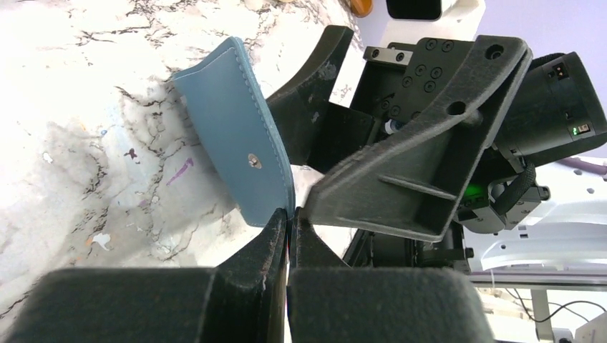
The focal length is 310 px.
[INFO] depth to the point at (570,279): 66 centimetres
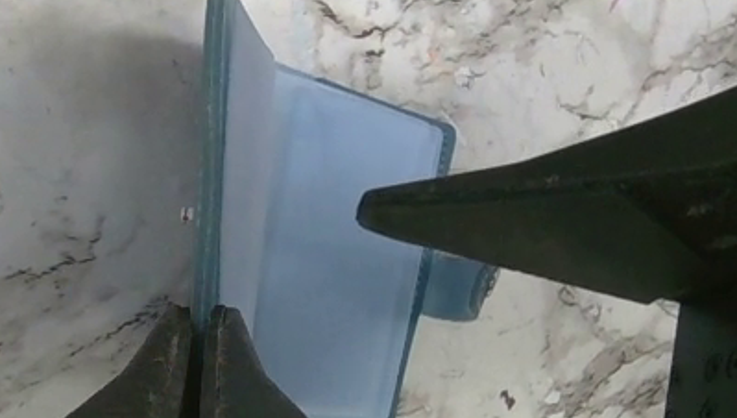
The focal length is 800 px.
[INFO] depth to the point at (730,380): 17 centimetres
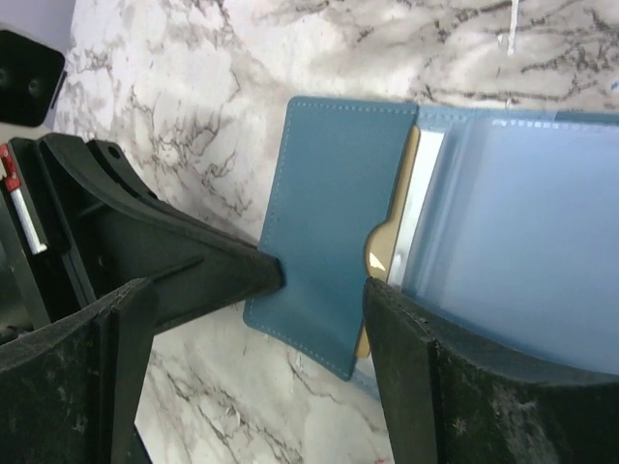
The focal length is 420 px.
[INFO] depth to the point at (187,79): 27 centimetres
